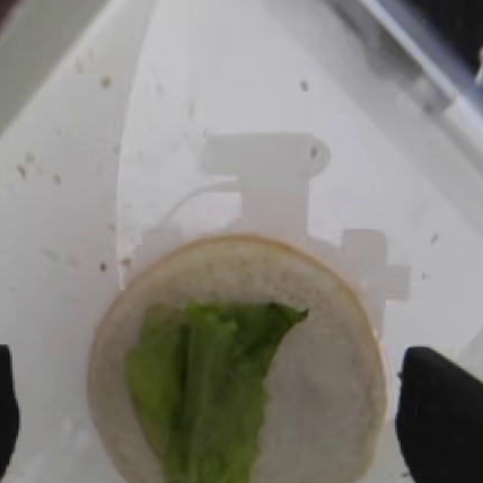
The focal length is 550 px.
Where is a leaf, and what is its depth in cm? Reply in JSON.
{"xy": [203, 404], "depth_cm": 15.4}
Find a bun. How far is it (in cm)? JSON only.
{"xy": [330, 378], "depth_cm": 17.3}
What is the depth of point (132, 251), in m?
0.184
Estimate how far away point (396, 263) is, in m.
0.176
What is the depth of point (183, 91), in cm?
17.3
